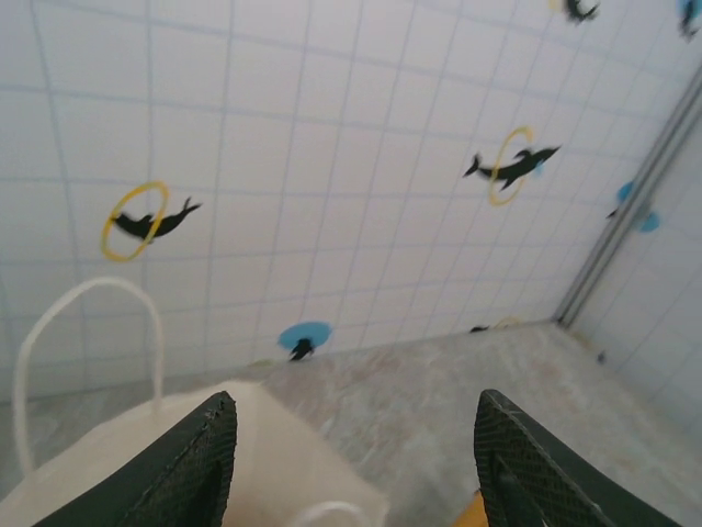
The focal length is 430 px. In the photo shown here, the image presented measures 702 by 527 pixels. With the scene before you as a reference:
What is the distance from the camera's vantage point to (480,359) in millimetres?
786

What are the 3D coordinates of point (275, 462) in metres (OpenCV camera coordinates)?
(-0.050, 0.134, 0.292)

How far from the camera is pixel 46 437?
493 mm

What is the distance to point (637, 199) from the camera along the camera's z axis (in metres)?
0.826

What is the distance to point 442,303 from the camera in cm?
79.4

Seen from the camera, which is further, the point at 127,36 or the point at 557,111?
the point at 557,111

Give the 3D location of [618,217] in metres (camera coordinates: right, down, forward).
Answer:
(0.542, -0.096, 0.860)

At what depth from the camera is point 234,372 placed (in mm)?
642

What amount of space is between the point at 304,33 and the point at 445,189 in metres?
0.304

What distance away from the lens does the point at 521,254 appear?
810mm

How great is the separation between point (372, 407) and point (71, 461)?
44.5cm

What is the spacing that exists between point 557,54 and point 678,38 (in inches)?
9.72

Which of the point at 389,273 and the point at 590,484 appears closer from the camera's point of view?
the point at 590,484

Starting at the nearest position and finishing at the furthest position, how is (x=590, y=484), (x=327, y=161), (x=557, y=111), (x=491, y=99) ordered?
1. (x=590, y=484)
2. (x=327, y=161)
3. (x=491, y=99)
4. (x=557, y=111)

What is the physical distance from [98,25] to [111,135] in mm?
96

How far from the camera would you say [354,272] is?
660 mm

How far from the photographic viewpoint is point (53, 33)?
1.180 ft

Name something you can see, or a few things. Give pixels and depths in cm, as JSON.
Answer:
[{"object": "white handle", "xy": [45, 323], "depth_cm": 49.9}]
